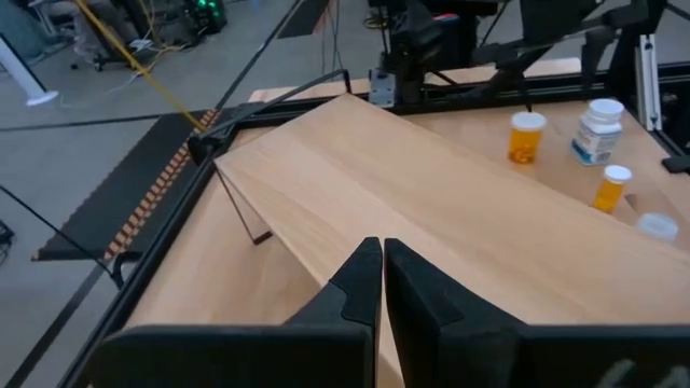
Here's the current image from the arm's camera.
Sanity check: how long is the bottle at <599, 130> really? (Unit: cm)

9.0 centimeters

I'd like the distance from the camera to the bottle at <599, 130>. (Unit: cm)

46.3 centimeters

